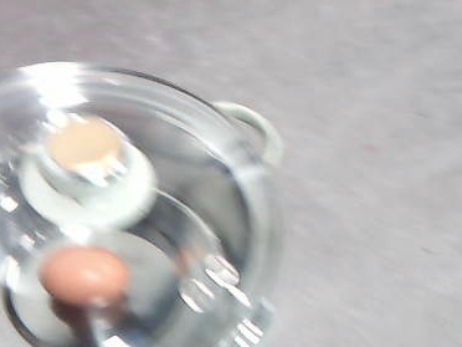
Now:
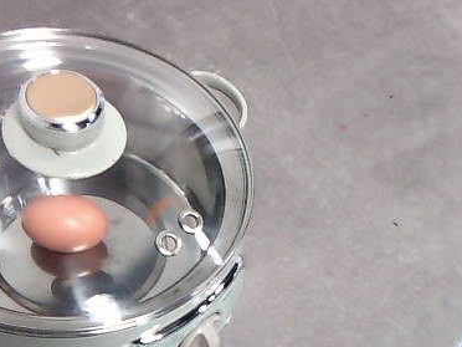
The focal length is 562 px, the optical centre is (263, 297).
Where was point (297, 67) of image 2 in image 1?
[323, 87]
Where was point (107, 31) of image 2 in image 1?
[128, 55]
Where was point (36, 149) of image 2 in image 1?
[57, 199]
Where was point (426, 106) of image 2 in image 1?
[458, 124]
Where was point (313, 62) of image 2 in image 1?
[339, 81]
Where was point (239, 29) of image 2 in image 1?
[262, 48]
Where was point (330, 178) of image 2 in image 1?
[359, 203]
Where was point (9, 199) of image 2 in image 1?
[29, 238]
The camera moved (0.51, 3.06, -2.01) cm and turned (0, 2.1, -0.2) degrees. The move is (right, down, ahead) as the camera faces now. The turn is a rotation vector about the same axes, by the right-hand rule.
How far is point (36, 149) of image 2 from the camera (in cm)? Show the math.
Same point in image 1: (57, 199)
Lens distortion: small
Corrected for the turn = (57, 199) rotated by (0, -2.1, 0.2) degrees = (34, 197)
Disparity in y = 197 − 149 = 48 px
Pixels from centre = 197 − 297 = -100 px
Depth = (focal length × move down − pixels from centre × move ahead) ÷ disparity = (562 × 3.06 − (-100) × (-2.01)) ÷ 48 = (1719.72 − 201) ÷ 48 = 1518.72 ÷ 48 = 31.6 cm
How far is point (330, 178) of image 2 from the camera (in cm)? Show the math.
Same point in image 1: (359, 203)
Lens distortion: small
Corrected for the turn = (359, 203) rotated by (0, -2.1, 0.2) degrees = (338, 204)
Disparity in y = 204 − 178 = 26 px
Pixels from centre = 204 − 297 = -93 px
Depth = (focal length × move down − pixels from centre × move ahead) ÷ disparity = (562 × 3.06 − (-93) × (-2.01)) ÷ 26 = (1719.72 − 186.93) ÷ 26 = 1532.79 ÷ 26 = 59.0 cm
